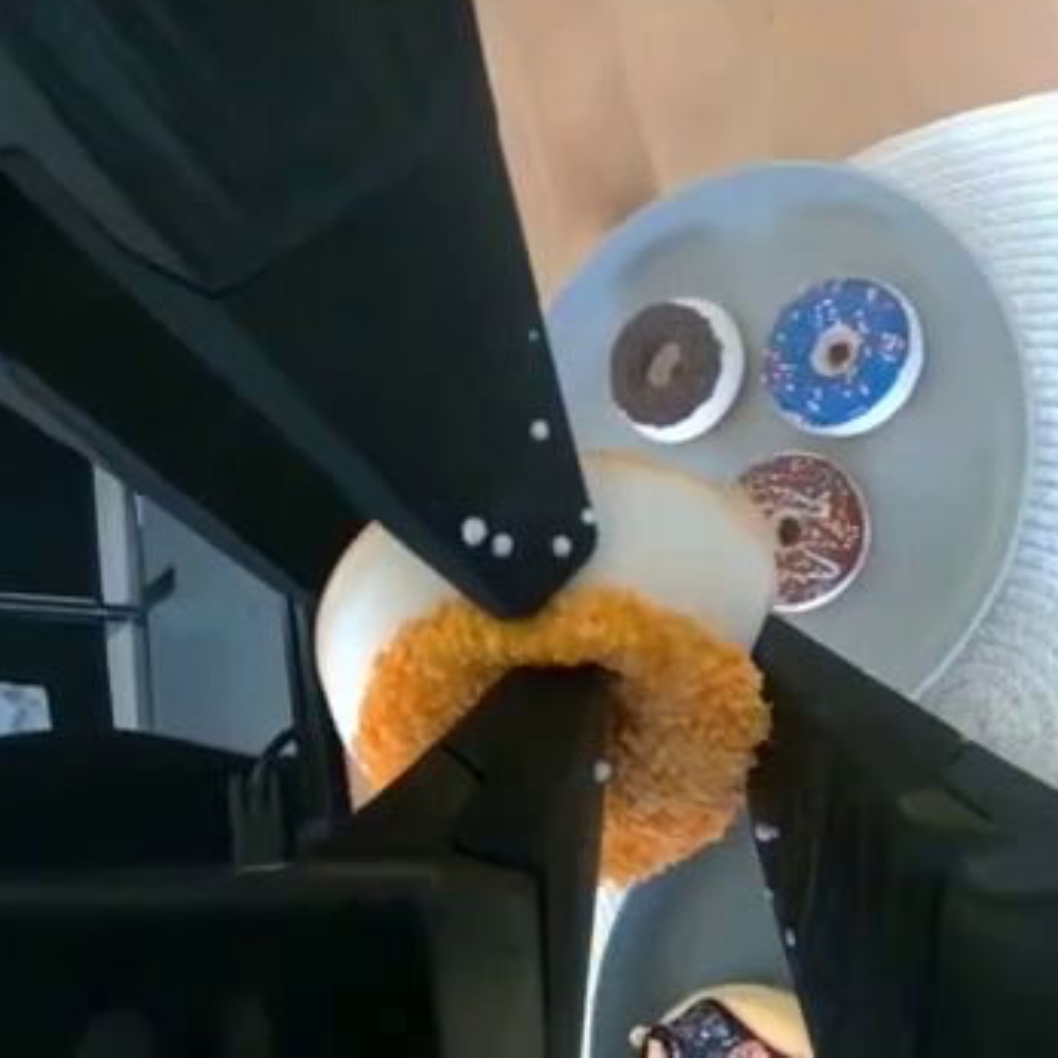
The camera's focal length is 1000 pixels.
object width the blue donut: 4.9 centimeters
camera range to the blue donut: 30.4 centimeters
